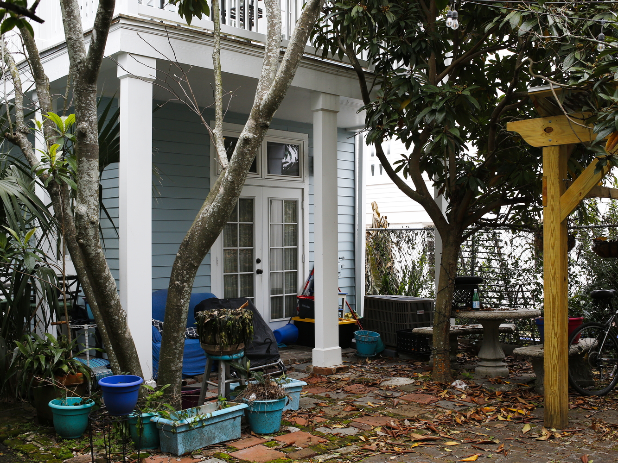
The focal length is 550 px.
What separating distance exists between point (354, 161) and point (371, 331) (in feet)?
10.7

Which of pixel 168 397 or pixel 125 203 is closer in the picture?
pixel 168 397

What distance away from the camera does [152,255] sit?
693 cm

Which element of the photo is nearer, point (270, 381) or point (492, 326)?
point (270, 381)

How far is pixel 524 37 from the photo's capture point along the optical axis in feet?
16.7

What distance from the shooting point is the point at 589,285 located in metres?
6.83

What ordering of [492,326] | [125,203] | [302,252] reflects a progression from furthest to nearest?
1. [302,252]
2. [492,326]
3. [125,203]

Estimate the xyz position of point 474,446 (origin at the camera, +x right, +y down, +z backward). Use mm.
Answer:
(1225, 1590, -4071)

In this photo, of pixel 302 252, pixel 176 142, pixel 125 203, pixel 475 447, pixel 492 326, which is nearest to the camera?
pixel 475 447

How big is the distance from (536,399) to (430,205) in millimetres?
2192

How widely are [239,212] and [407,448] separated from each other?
15.1 ft

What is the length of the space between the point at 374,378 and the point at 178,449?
2.78 m

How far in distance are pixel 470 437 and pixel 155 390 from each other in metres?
2.48

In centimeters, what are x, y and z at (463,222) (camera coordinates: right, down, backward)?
(164, -10, -585)

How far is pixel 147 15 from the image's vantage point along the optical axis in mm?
5173

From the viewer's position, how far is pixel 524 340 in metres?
7.31

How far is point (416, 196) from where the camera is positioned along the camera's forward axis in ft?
19.6

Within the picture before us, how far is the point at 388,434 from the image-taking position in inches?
170

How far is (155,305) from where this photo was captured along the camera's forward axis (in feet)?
21.9

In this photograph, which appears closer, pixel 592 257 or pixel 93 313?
pixel 93 313

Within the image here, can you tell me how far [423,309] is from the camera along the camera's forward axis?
758 centimetres

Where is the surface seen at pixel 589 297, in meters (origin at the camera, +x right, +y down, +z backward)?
(3.48, 0.81, -6.79)

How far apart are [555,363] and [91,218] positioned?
3665mm
